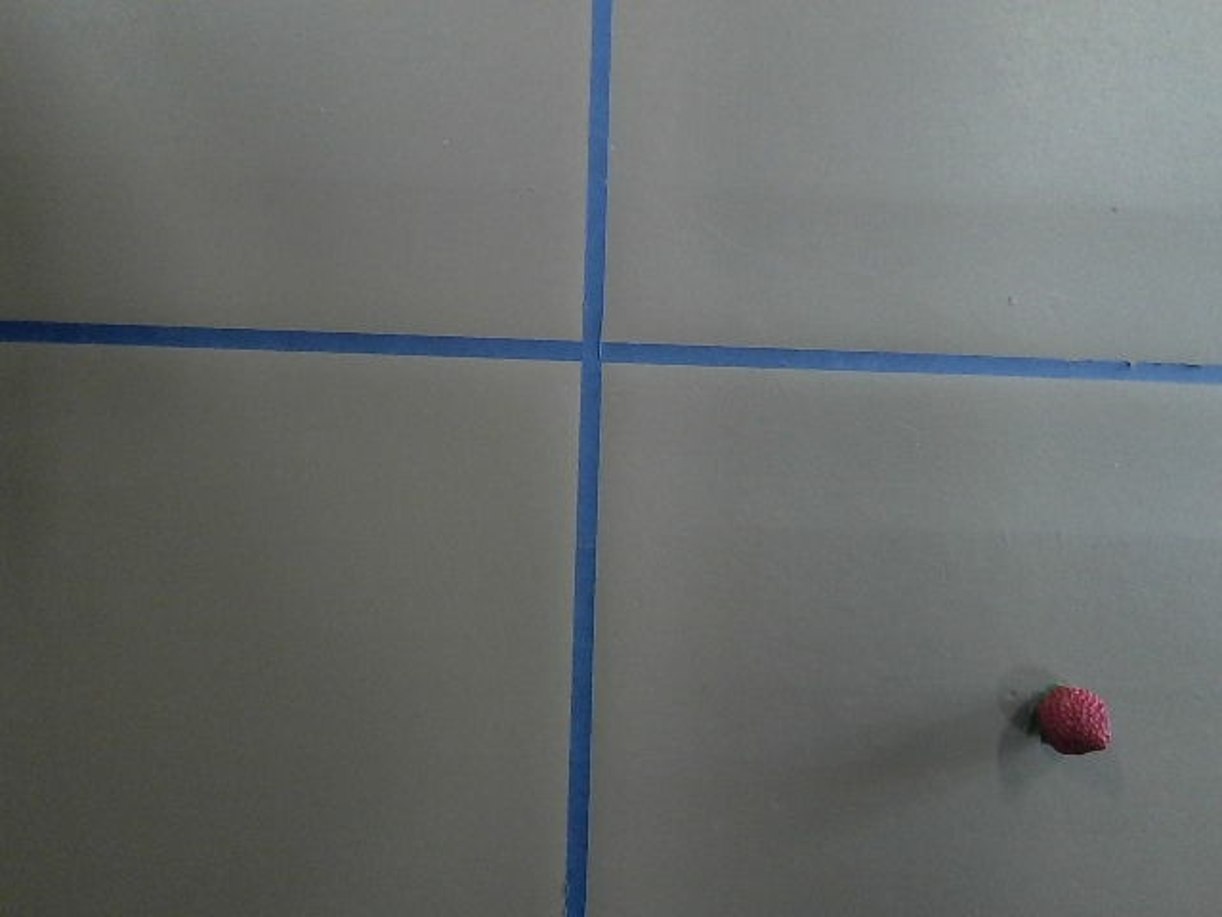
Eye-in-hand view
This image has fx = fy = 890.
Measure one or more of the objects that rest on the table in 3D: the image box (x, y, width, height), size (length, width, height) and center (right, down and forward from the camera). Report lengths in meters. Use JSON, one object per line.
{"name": "red raspberry", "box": [1035, 686, 76, 69], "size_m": [0.027, 0.025, 0.034], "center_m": [0.211, 0.120, 0.410]}

